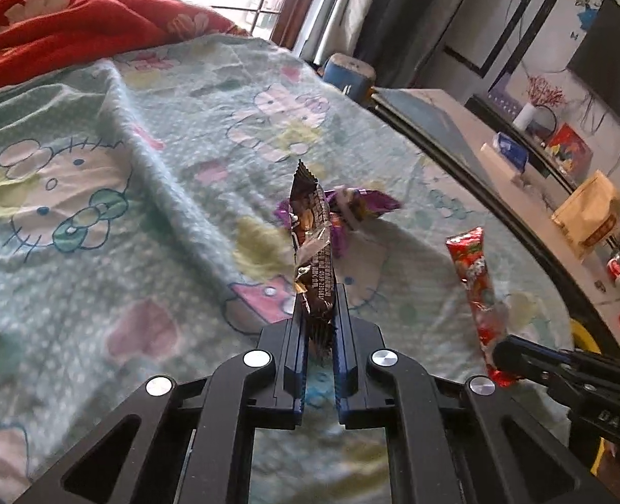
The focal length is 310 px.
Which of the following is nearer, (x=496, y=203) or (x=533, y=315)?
(x=533, y=315)

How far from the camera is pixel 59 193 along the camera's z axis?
5.39 inches

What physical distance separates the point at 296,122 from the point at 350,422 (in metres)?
0.253

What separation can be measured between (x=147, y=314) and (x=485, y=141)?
1.231m

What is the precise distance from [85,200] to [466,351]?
250mm

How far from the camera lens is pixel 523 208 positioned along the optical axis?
761 mm

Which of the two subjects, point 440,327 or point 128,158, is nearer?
point 128,158

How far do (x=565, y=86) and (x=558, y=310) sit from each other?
2.269 m

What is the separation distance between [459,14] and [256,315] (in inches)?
106.03

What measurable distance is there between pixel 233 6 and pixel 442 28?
1.421m

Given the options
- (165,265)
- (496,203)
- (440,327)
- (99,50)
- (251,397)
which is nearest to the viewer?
(251,397)

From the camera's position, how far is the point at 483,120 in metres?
1.682

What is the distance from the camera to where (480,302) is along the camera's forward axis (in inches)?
7.20

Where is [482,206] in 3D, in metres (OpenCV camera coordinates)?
(0.192, -0.048, 0.309)

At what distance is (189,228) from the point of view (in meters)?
0.149

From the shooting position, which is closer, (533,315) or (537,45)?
(533,315)

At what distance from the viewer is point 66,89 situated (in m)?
0.167

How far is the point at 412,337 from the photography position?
0.573 ft

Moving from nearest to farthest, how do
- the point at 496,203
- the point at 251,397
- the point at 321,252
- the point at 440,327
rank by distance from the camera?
the point at 251,397 < the point at 321,252 < the point at 440,327 < the point at 496,203

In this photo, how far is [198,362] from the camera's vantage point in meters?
0.123

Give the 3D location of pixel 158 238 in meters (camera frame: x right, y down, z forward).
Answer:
(-0.079, -0.006, 0.150)

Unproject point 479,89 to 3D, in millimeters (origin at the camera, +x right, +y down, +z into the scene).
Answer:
(1310, -1225, 1924)

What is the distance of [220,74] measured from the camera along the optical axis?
10.72 inches
